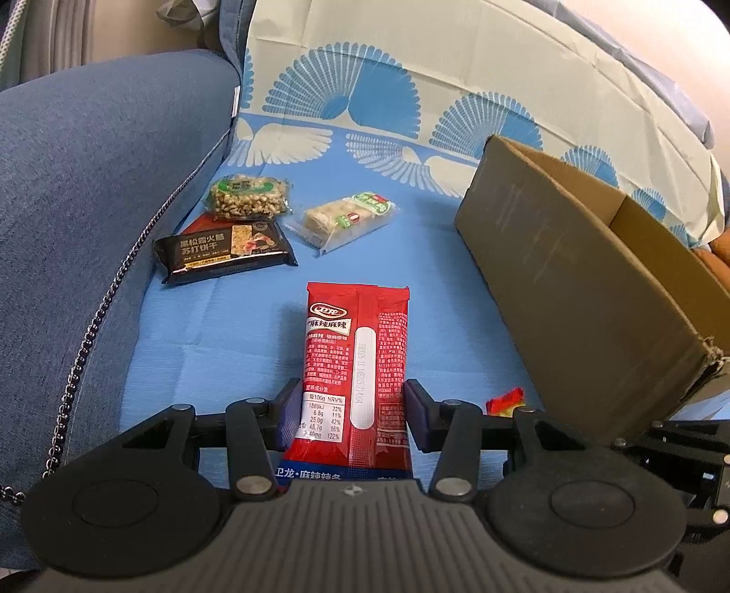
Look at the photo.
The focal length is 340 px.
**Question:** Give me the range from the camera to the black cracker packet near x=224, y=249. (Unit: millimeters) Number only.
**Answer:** 253

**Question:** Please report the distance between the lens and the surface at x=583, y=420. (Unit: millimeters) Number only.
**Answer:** 183

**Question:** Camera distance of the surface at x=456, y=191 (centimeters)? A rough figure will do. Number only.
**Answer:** 51

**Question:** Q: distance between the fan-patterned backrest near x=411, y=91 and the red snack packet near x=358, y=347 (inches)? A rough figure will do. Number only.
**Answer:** 21

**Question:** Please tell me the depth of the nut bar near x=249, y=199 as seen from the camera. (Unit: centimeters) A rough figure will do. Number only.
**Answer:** 29

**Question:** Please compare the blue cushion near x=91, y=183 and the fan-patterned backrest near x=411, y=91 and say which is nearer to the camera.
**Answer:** blue cushion

